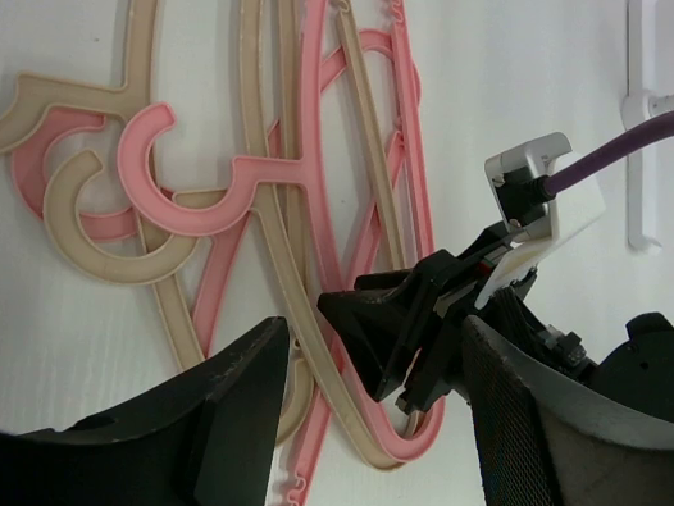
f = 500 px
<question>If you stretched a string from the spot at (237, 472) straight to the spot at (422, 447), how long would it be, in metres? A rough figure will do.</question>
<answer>about 0.31 m</answer>
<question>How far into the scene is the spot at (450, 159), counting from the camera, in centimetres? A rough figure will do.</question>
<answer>about 44 cm</answer>
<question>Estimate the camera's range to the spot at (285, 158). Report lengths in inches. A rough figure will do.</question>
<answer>about 14 in</answer>
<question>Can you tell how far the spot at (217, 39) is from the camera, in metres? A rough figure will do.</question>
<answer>about 0.34 m</answer>
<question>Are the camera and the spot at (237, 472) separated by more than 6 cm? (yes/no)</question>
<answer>yes</answer>
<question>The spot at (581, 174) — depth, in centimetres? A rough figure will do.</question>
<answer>about 18 cm</answer>
